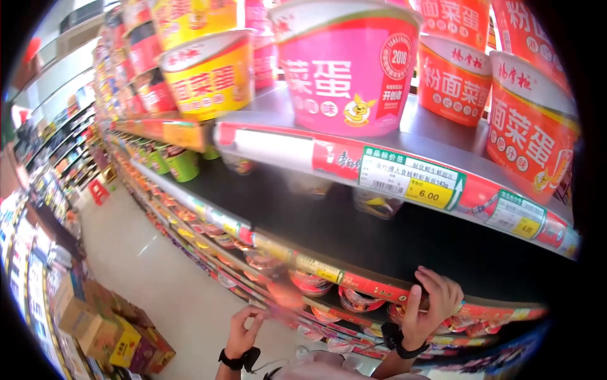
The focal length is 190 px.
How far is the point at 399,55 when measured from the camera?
3.76 inches

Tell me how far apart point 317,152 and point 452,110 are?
0.21 meters

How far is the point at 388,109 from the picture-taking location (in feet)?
0.43

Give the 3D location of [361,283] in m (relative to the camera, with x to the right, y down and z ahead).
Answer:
(0.116, 0.159, 0.273)

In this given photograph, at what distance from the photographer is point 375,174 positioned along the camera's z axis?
0.14 metres

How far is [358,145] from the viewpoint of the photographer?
14.2cm

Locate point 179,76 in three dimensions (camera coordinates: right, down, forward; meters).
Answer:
(-0.144, -0.143, 0.193)

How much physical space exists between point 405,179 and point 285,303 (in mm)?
662

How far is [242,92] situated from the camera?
237mm

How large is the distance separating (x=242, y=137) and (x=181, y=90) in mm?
109

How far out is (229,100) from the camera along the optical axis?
0.22 metres

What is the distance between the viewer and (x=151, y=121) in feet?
1.06

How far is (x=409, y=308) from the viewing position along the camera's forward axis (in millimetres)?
202

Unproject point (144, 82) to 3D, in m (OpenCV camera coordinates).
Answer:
(-0.288, -0.206, 0.262)

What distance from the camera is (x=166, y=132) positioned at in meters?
0.30
